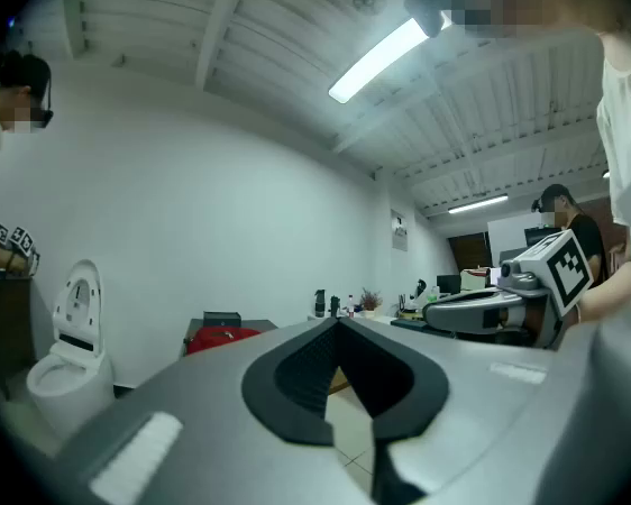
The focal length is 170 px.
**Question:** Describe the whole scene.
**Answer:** A grey gripper with dark, textured jaws fills the foreground of a white-walled room with a ceiling of beams and strip lights. A white toilet with its lid up stands on the left, and a red item and a dark case sit near the wall. People are partly visible at the sides, and on the right there is another grey device with a black-and-white marker cube.

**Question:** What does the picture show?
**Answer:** A wide-angle view from a gripper shows a white room with an open toilet, people at the sides and a cluttered work area in the back.

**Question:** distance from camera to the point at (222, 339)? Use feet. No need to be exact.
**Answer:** Along the camera's viewing axis, the point at (222, 339) is 2 ft out.

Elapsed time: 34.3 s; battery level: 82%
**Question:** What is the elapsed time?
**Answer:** The elapsed time is 34.3 s.

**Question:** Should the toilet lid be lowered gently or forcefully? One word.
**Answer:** Gently

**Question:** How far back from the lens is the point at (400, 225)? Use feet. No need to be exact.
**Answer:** In camera coordinates, the point at (400, 225) has a depth of 8 ft.

